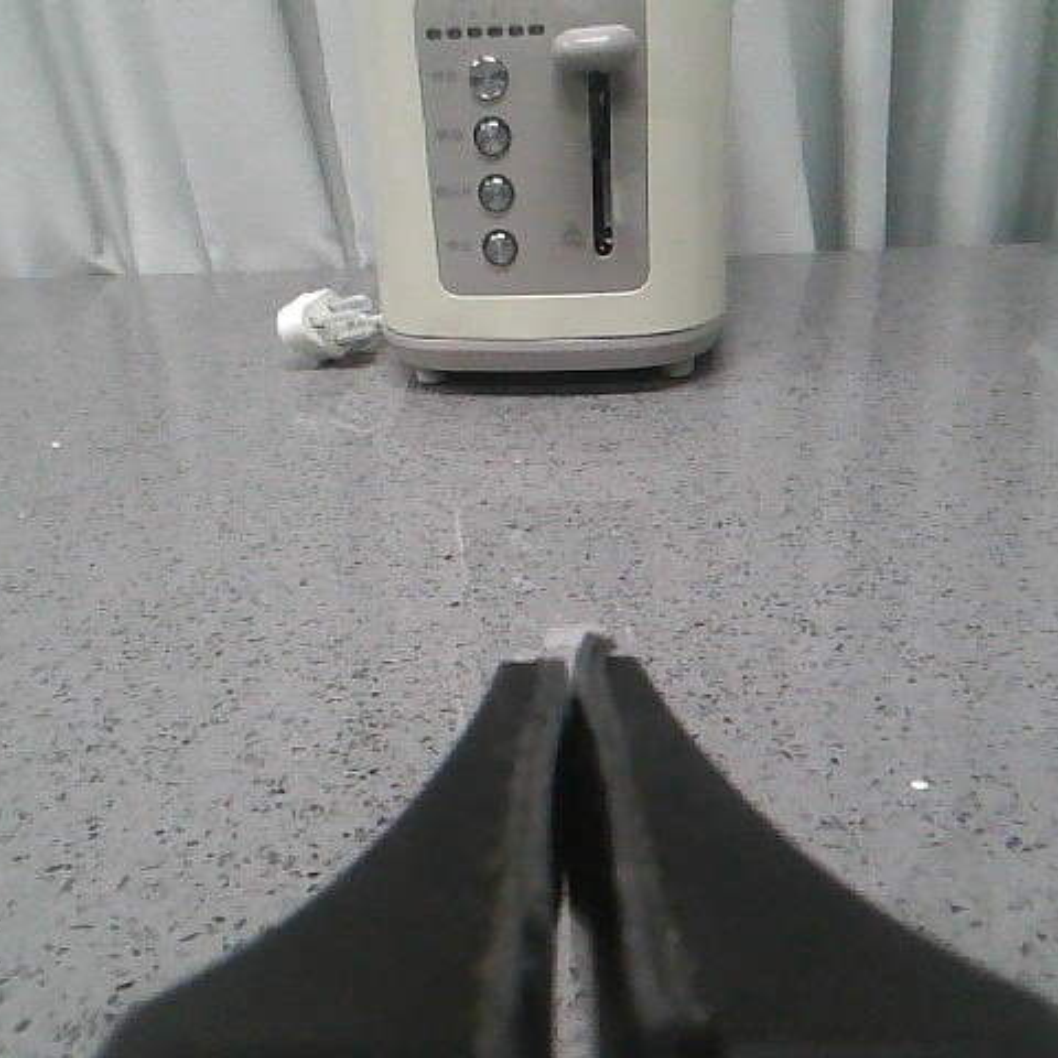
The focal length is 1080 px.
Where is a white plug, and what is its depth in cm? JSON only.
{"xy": [327, 325], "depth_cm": 49.1}
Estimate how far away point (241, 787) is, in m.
0.235
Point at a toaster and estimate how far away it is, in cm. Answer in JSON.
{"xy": [547, 133], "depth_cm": 40.0}
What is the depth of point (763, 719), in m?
0.245
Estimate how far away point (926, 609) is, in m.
0.285
